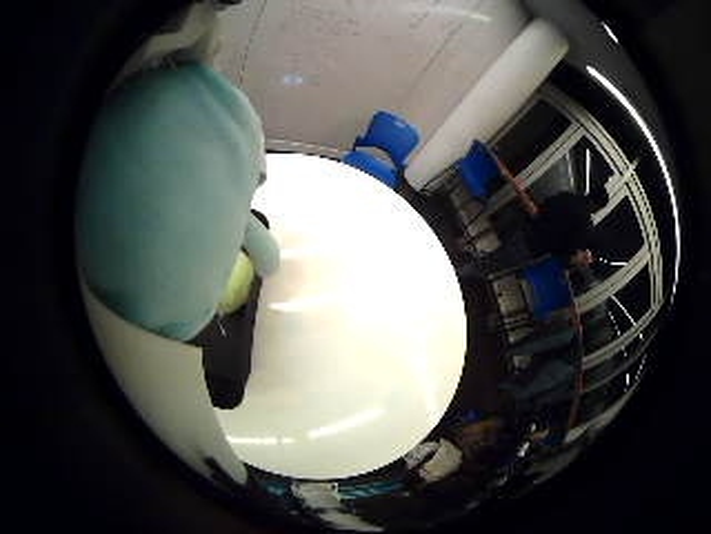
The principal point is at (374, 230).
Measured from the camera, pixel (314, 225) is 47.3 centimeters away.
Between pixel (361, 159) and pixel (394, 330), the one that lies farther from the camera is pixel (361, 159).
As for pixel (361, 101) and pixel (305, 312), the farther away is pixel (361, 101).
